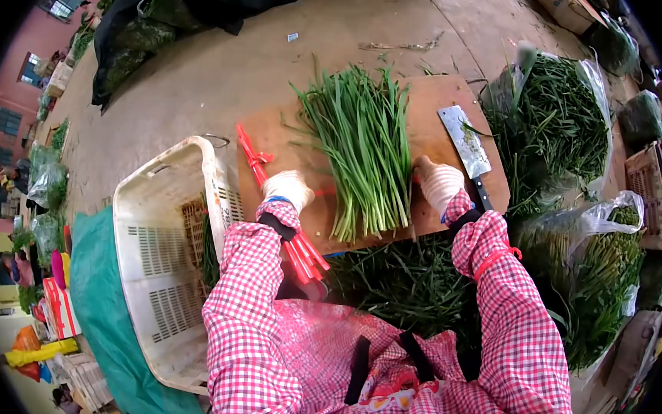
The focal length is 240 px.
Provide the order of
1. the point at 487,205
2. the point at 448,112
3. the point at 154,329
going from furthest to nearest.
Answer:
the point at 154,329, the point at 448,112, the point at 487,205

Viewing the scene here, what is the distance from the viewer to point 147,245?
0.640m

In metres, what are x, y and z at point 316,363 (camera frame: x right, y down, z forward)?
(-0.027, 0.285, 0.365)

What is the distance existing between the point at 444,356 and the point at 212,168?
2.214 feet

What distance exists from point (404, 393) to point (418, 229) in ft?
1.058

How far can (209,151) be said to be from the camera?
487 millimetres

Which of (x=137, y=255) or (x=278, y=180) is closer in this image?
(x=278, y=180)

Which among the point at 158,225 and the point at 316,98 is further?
the point at 158,225

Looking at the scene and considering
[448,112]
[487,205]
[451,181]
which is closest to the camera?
[451,181]

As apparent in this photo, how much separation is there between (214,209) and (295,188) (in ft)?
0.660

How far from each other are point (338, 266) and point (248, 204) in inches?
14.55

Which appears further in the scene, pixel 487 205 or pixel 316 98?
pixel 316 98

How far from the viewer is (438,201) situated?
0.387 meters

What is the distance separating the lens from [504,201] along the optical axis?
436 mm

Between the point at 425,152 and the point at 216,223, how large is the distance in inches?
18.59

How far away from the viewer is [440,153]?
0.474m

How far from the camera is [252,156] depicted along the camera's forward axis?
0.507 meters

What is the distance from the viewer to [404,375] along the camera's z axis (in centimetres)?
33.7

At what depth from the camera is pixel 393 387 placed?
0.334m

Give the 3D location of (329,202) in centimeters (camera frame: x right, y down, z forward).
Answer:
(-0.2, -0.9, 48.9)

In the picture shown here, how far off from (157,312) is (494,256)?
36.16 inches

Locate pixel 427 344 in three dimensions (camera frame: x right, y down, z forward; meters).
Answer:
(0.238, 0.334, 0.474)

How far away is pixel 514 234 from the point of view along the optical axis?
0.533 m
